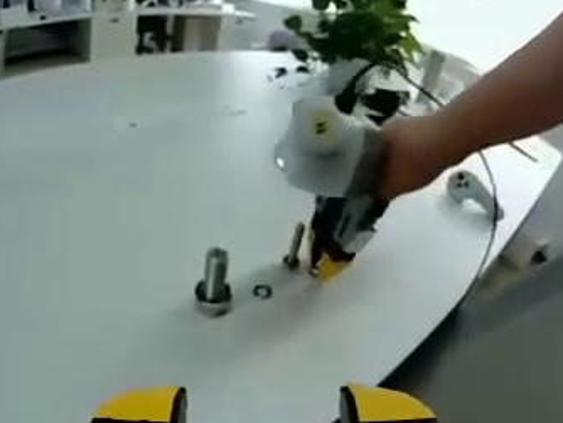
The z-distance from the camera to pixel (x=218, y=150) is 62.4 centimetres.
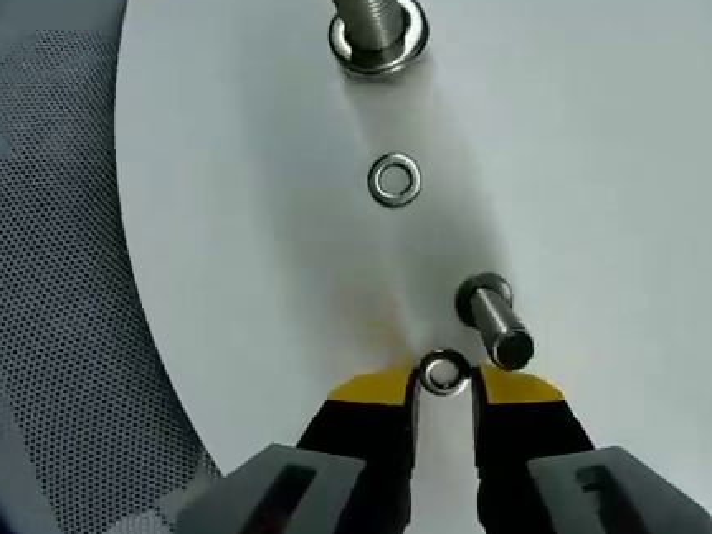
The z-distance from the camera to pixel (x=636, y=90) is 9.8 centimetres.
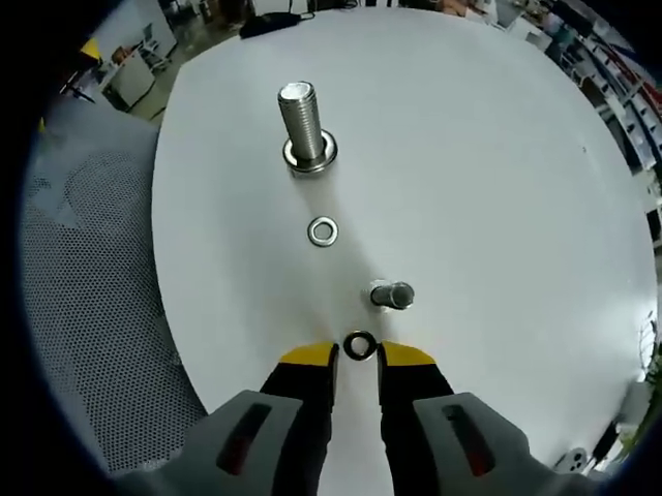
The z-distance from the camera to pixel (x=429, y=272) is 13.7 centimetres.
